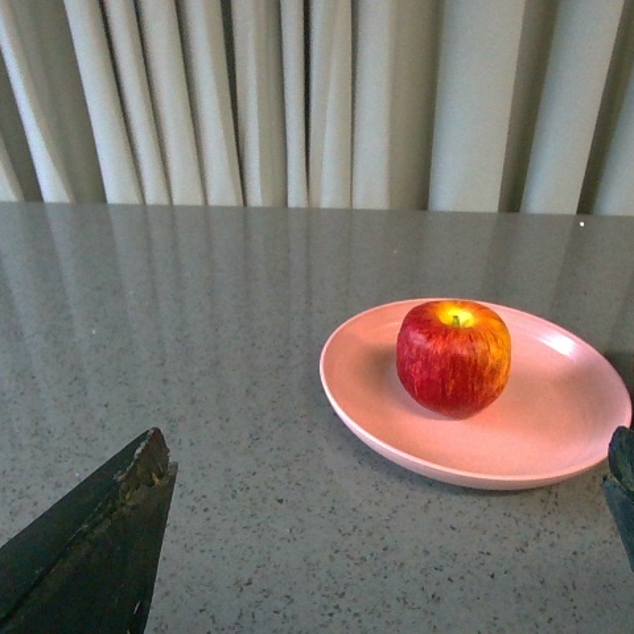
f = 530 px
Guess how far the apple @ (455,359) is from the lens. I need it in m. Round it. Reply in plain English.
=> The apple @ (455,359) appears at a camera distance of 0.30m.
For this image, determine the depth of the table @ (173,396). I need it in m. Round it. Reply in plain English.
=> Looking through the camera, the table @ (173,396) is about 0.36m away.
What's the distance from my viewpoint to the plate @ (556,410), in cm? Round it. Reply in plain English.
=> The plate @ (556,410) lies at roughly 34cm from the camera.
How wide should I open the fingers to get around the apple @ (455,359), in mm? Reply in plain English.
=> Width-wise, the apple @ (455,359) comes in at 68mm.
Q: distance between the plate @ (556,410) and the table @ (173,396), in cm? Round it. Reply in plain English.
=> The actual distance between the plate @ (556,410) and the table @ (173,396) is close to 25cm.
